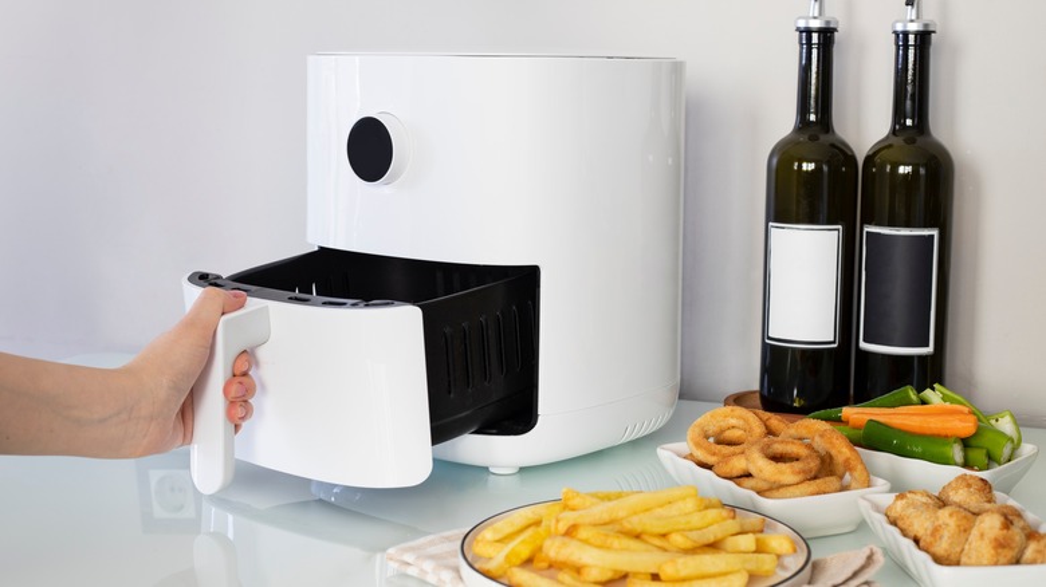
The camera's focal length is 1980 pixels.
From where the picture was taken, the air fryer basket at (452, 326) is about 1.35 m away.
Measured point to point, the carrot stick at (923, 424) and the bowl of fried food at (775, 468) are 0.15 m apart.
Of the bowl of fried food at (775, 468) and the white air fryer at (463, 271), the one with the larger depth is the white air fryer.
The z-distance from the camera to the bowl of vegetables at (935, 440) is 1.34 m.
